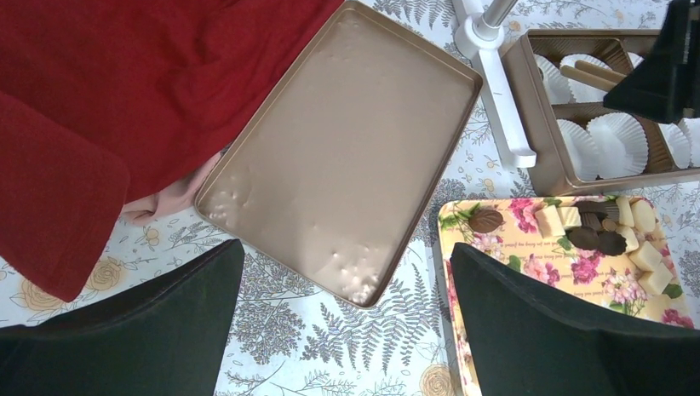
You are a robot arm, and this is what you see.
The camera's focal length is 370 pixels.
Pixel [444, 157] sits 16.7 inches from the camera.
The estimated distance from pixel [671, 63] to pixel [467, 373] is 12.8 inches.
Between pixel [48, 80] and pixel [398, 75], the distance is 14.1 inches.
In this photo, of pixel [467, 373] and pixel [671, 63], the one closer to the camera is pixel [671, 63].
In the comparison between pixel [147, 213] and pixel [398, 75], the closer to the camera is pixel [147, 213].
